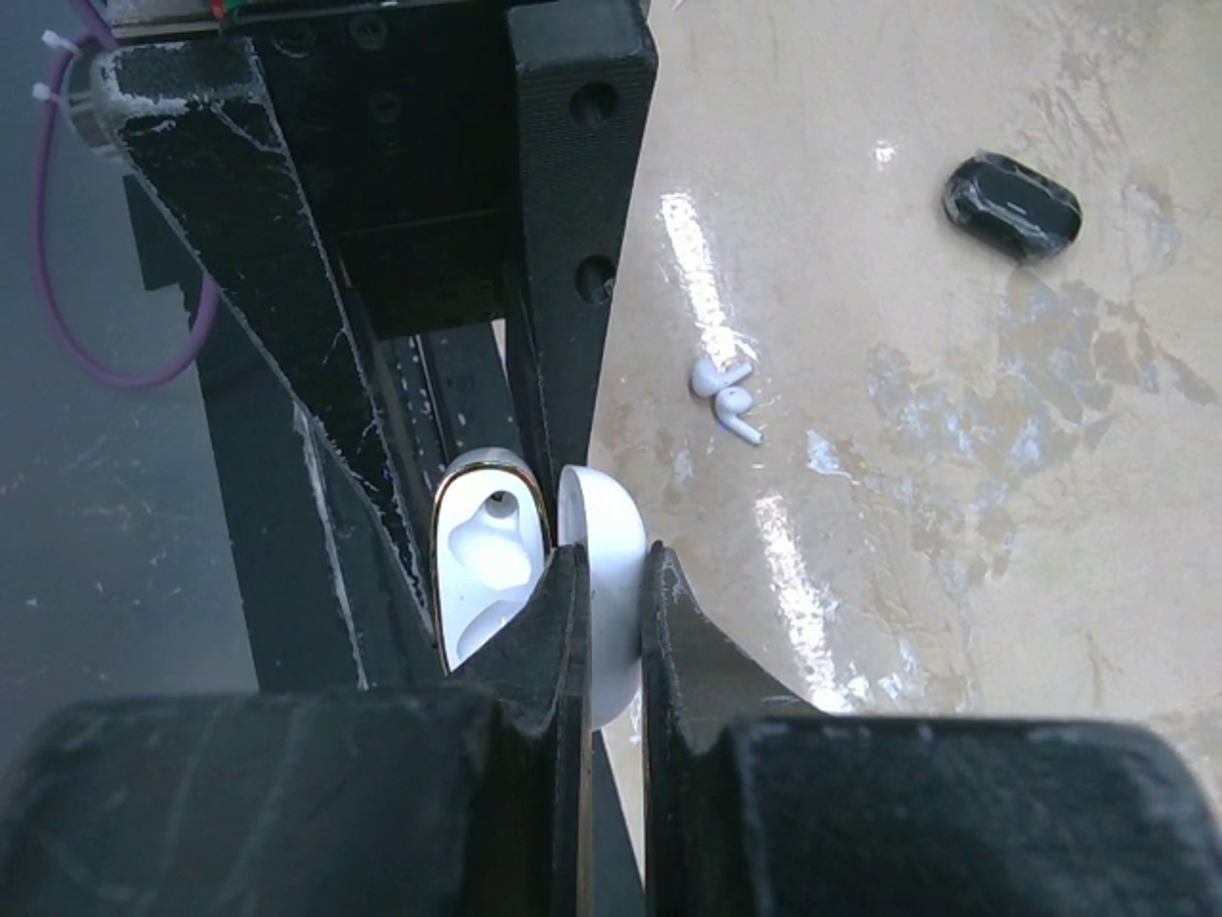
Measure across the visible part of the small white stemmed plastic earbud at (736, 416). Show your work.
True size ≈ 2.3 cm
Endpoints: (730, 389), (741, 435)
Size in the image = √((741 - 730)² + (435 - 389)²) = 47 px
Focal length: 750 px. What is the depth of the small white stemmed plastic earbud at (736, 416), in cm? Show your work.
Depth = focal length × true size / size in the image = 750 × 2.3 / 47 = 36.7 cm
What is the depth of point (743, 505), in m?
0.37
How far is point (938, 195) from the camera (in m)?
0.39
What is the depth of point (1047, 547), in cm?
36.0
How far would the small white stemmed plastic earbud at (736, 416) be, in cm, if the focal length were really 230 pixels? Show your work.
Depth = focal length × true size / size in the image = 230 × 2.3 / 47 = 11.3 cm
